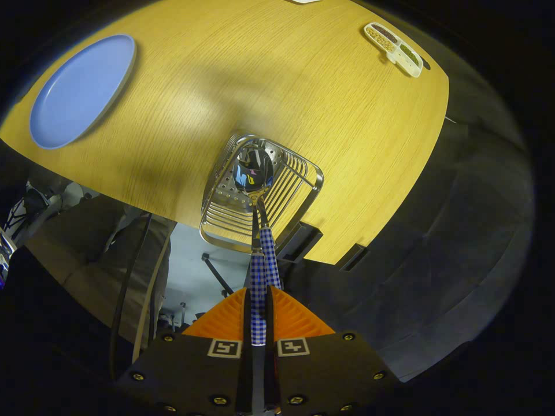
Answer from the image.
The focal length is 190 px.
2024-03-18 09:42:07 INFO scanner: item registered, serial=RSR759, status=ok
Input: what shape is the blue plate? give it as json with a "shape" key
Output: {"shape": "oval"}
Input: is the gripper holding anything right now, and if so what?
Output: yes, it's holding a utensil by its blue and white checked handle.
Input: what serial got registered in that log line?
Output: RSR759
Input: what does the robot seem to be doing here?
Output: it seems to be putting a utensil into a metal wire rack or taking it out.
Input: Depth estimate for the spot at [200, 154], please.
Output: Roughly 7.9 in
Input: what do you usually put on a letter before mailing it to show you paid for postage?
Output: a stamp
